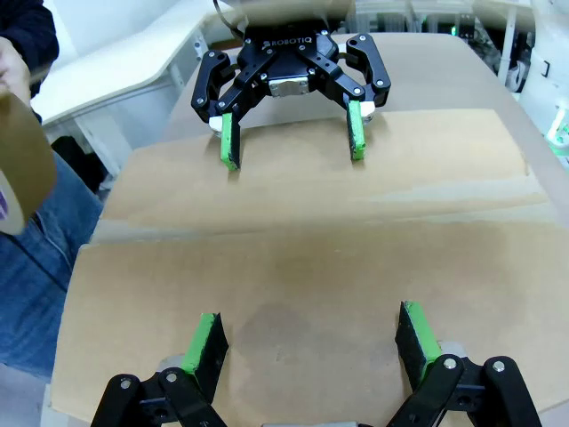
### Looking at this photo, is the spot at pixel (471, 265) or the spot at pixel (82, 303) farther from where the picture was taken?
the spot at pixel (82, 303)

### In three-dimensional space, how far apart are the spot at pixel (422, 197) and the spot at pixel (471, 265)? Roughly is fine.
about 6cm

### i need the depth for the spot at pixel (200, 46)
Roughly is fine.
about 139cm

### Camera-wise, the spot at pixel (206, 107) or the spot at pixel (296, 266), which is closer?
the spot at pixel (296, 266)

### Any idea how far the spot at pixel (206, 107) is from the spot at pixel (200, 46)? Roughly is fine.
about 143cm

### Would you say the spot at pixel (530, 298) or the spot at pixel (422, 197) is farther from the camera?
the spot at pixel (422, 197)

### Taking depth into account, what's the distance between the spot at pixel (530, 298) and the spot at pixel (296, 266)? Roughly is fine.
about 13cm

